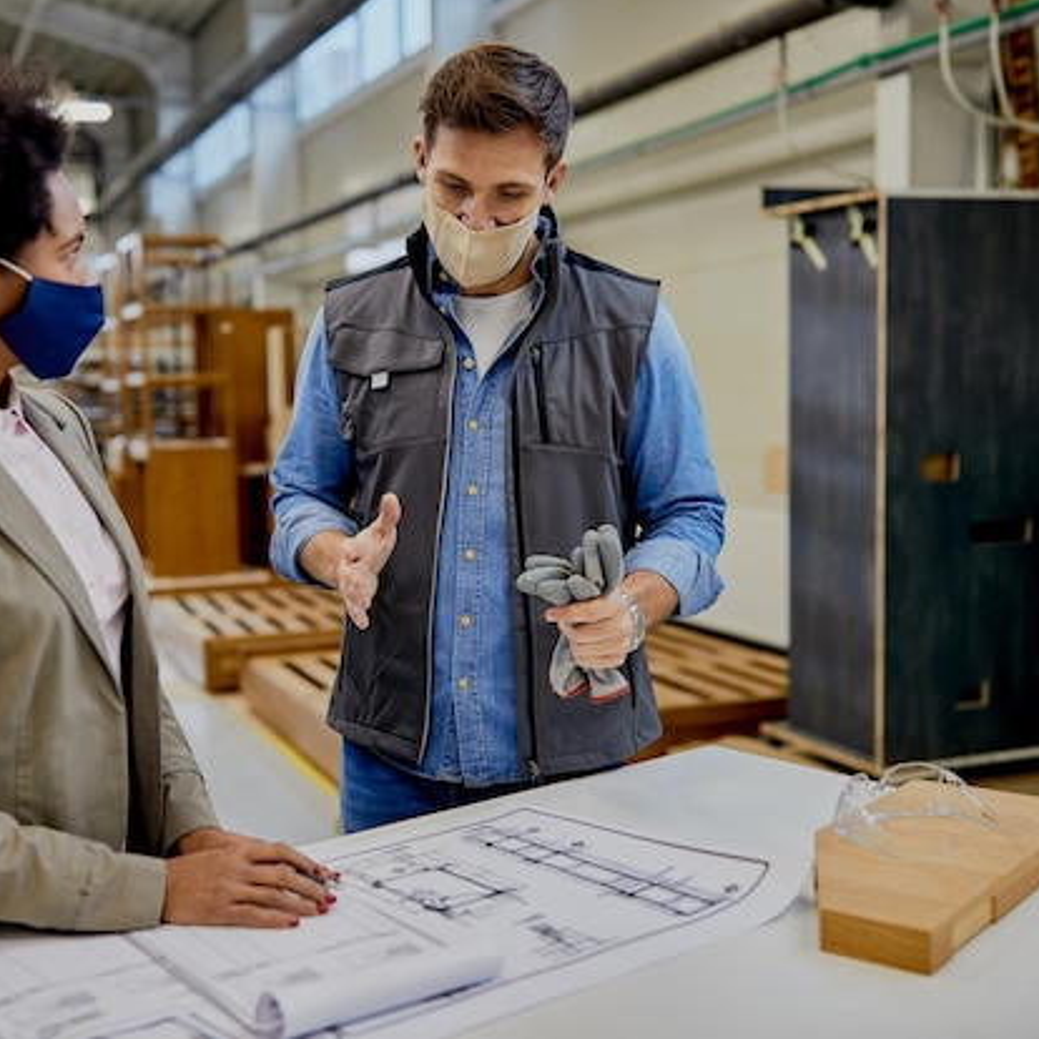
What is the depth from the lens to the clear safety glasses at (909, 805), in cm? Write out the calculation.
Opposite edges: (832, 827), (1005, 827)
Physical span across the line of sight ≈ 19.7 cm
Span in pixels = 1005 − 832 = 173 px
Focal length ≈ 1310 px
Depth = focal length × physical span ÷ span in pixels = 1310 × 19.7 ÷ 173 = 149.2 cm
